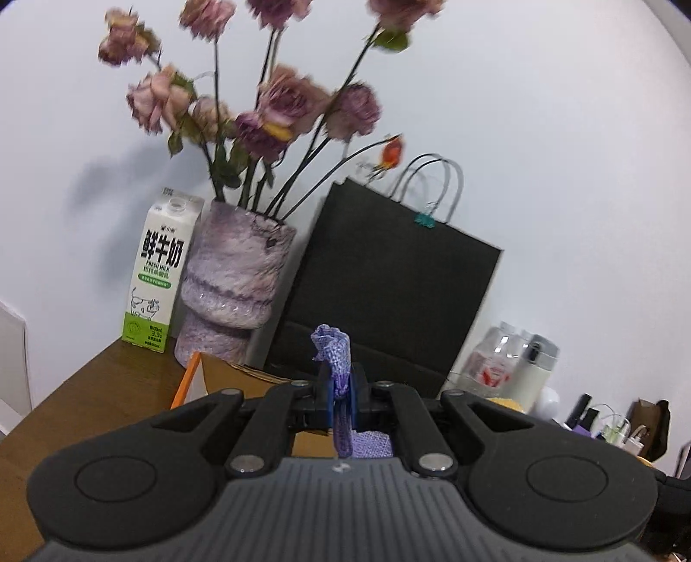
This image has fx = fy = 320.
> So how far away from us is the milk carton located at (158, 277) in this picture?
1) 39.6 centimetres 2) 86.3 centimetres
1) 39.6 centimetres
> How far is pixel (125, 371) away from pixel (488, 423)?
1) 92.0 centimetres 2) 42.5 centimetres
2) 42.5 centimetres
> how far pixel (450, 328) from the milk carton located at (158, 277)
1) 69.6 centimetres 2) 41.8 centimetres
2) 41.8 centimetres
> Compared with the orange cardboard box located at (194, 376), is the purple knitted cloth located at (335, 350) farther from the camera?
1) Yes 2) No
2) No
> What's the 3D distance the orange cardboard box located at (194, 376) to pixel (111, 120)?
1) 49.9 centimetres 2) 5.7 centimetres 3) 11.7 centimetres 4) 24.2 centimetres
1) 49.9 centimetres
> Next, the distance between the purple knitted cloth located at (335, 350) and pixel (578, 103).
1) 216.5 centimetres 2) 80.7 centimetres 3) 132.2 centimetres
2) 80.7 centimetres
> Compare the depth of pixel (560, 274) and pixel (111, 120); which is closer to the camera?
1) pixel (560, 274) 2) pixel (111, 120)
2) pixel (111, 120)
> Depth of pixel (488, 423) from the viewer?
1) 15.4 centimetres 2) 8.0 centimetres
2) 8.0 centimetres
